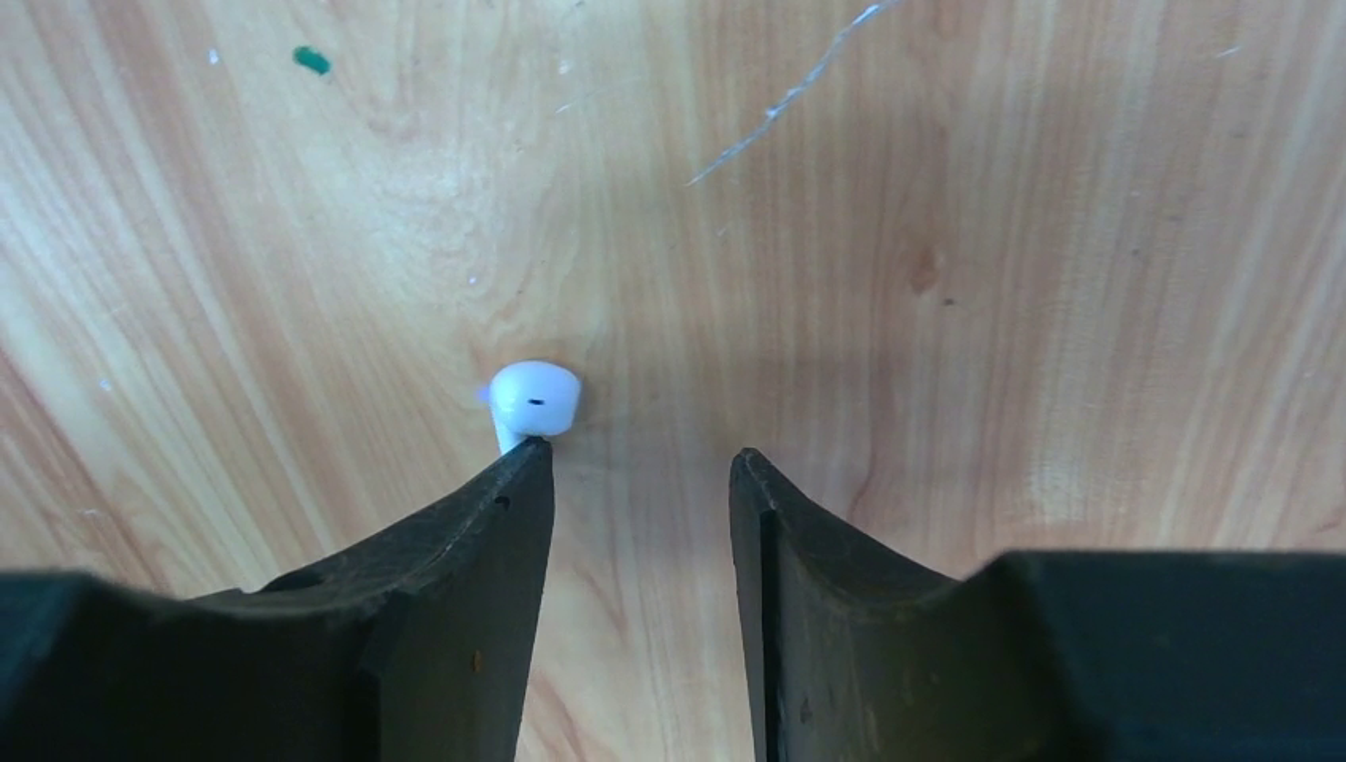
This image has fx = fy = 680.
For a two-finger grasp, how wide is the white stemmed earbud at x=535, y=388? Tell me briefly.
Around 20 mm, I'd say.

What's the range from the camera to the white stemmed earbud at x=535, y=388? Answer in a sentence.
I'd say 143 mm.

